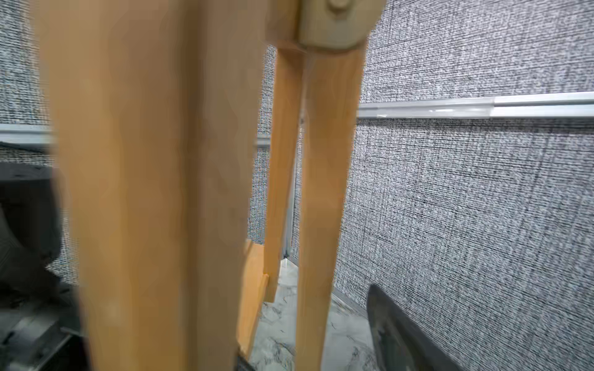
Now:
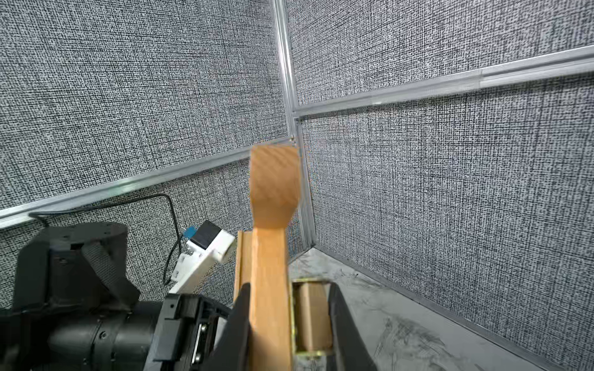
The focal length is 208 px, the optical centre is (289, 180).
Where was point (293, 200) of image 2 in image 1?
moved
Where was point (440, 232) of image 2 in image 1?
[423, 263]
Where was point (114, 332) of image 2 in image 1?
moved
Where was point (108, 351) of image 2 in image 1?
moved
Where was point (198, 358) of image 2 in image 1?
moved
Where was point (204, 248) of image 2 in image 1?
moved
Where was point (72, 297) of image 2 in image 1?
moved
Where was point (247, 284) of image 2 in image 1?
moved
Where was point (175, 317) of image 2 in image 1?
moved
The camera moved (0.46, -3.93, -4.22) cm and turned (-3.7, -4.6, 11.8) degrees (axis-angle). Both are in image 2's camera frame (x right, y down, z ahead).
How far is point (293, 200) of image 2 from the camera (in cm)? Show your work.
In image 1: it moved, so can't triangulate
Depth ≈ 7.3 cm
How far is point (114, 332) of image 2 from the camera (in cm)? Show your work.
In image 1: it moved, so can't triangulate
Depth ≈ 18.3 cm
